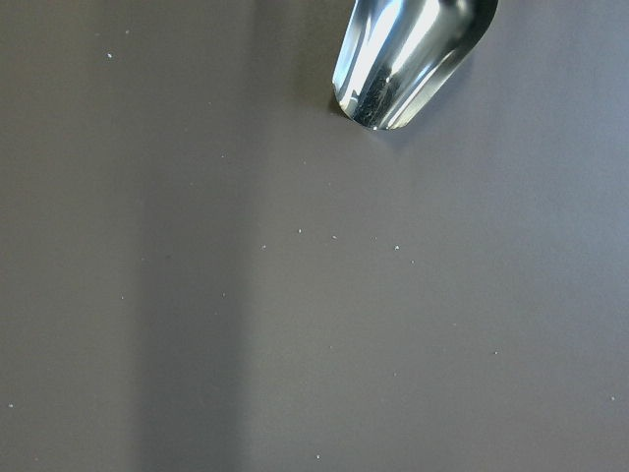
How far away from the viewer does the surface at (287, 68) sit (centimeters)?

It's 36.4 cm away.

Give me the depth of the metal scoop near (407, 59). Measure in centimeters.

About 34.1 cm.

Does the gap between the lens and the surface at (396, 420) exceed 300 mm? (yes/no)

Yes

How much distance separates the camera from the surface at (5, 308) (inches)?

That's 14.7 in.

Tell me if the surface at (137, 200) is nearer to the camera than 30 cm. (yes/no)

No

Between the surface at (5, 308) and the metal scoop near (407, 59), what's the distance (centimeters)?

Roughly 37.8 cm in a straight line.

